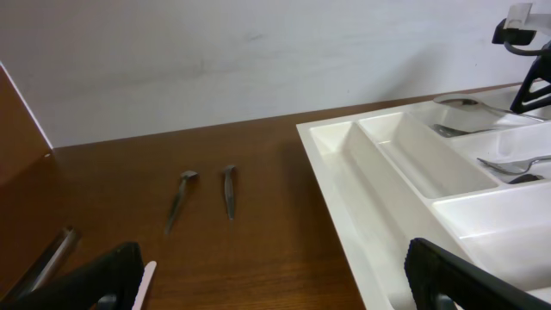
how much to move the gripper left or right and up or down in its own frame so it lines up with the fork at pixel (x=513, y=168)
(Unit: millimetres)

307 millimetres right; 100 millimetres down.

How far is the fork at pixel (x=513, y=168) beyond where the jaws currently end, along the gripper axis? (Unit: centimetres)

24.5 centimetres.

